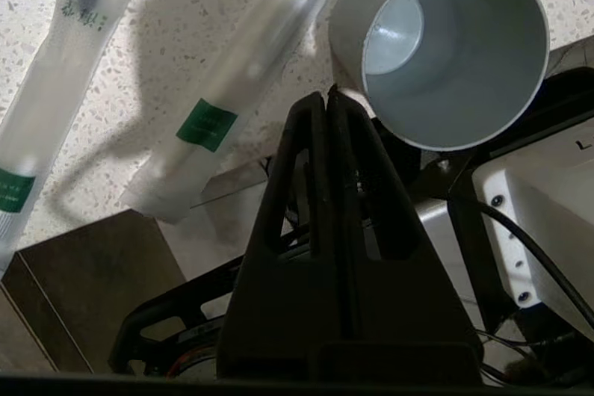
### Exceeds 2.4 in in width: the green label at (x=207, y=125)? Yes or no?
No.

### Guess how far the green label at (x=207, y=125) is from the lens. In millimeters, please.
293

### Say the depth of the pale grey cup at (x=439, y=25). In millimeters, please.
275

